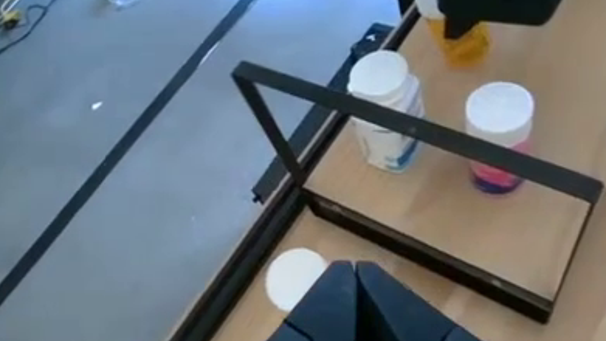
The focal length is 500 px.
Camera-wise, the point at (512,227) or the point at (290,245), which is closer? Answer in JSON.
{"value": "point at (512,227)"}
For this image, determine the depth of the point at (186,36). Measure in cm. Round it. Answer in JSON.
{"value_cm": 198}
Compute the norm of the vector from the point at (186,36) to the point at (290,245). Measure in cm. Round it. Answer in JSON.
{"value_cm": 172}
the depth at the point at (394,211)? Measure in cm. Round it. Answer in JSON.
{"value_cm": 37}
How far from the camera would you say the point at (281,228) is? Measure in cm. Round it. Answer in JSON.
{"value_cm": 43}
